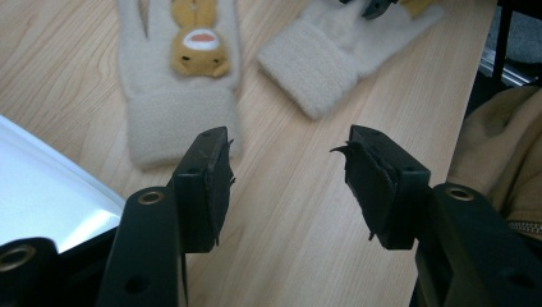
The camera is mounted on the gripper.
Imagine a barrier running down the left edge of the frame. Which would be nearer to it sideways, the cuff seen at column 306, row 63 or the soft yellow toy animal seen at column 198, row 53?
The soft yellow toy animal.
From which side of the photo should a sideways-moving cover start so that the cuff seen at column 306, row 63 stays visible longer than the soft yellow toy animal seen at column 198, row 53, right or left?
Left.
